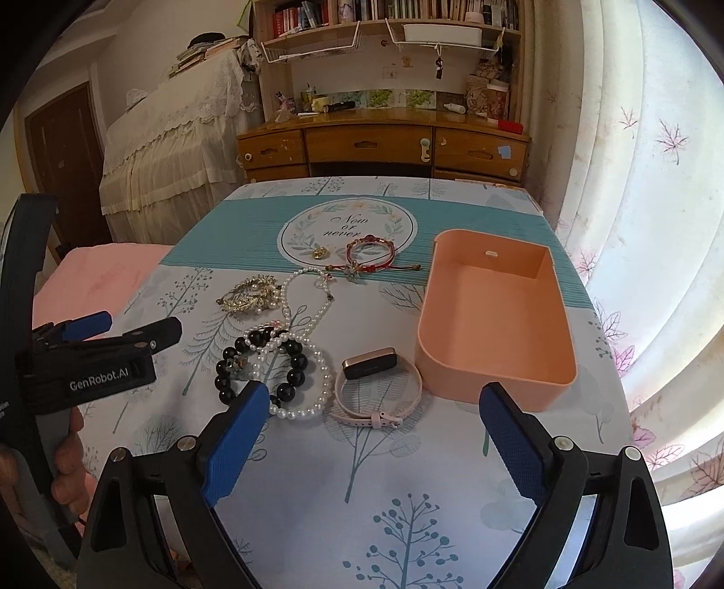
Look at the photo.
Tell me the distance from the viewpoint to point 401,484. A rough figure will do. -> 16 centimeters
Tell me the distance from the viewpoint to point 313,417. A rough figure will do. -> 20 centimeters
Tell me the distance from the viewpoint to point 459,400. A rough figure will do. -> 20 centimeters
